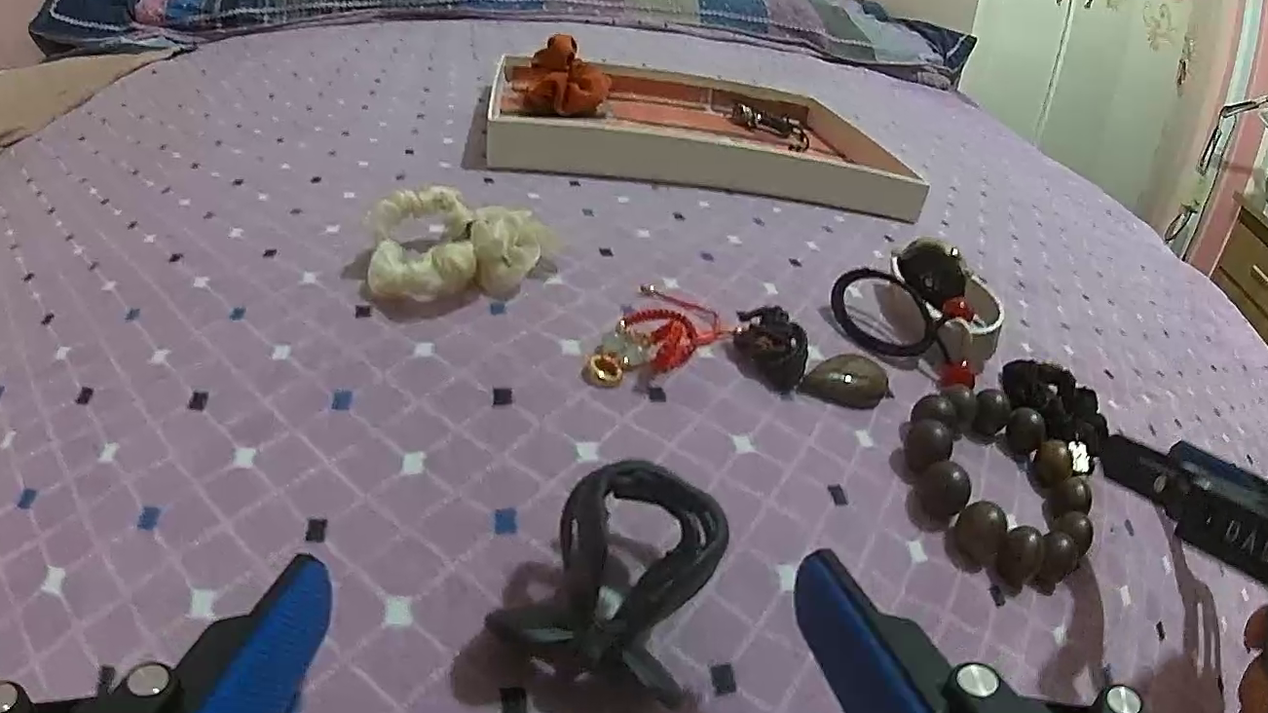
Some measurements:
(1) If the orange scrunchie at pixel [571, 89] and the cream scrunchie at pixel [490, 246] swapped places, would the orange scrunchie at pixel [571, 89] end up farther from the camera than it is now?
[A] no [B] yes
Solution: A
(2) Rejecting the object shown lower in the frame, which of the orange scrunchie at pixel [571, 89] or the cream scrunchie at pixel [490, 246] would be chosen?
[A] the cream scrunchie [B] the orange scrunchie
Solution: B
